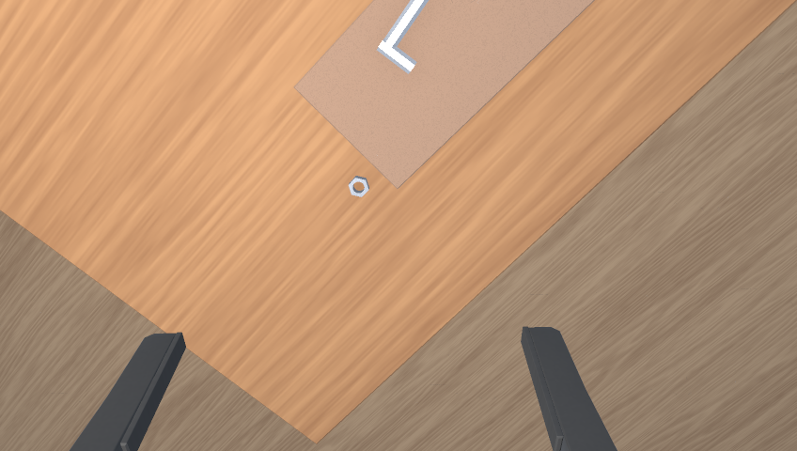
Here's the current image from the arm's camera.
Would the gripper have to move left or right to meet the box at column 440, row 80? right
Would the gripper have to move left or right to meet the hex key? right
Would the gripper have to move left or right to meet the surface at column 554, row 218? right
